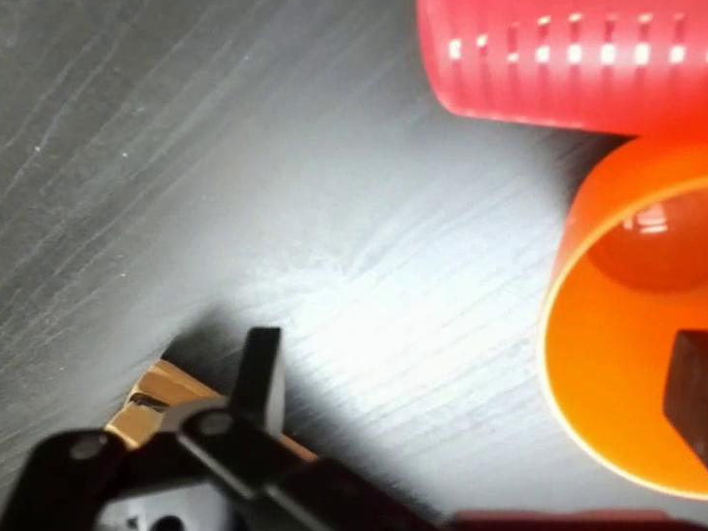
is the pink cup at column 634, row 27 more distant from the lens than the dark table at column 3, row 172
No.
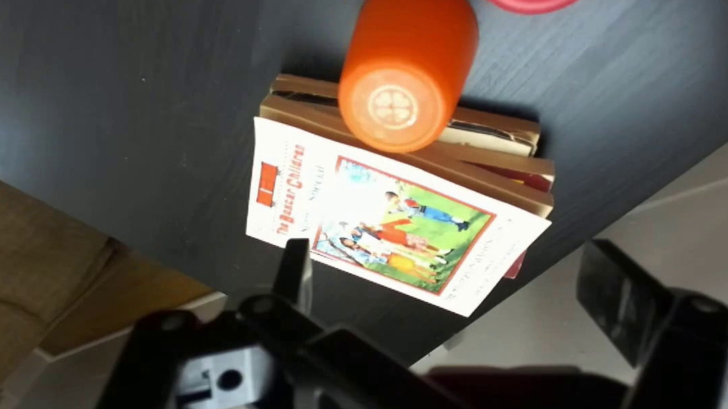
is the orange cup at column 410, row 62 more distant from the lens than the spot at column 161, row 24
No.
